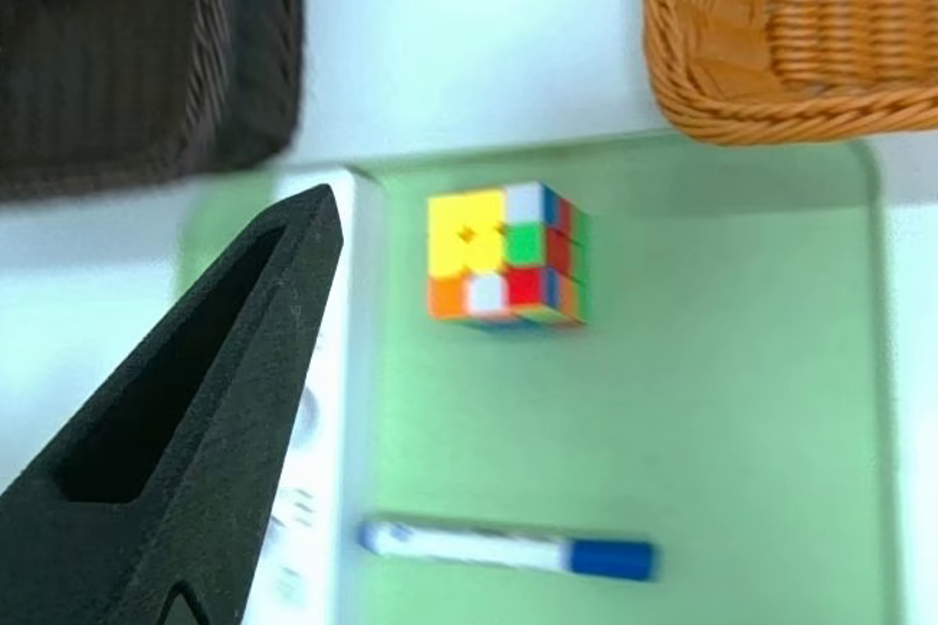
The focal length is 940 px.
Input: Could you tell me the width of the puzzle cube? (in millimetres)
Output: around 72 mm
Input: What distance separates the white power strip from the camera? (in millimetres)
Output: around 438 mm
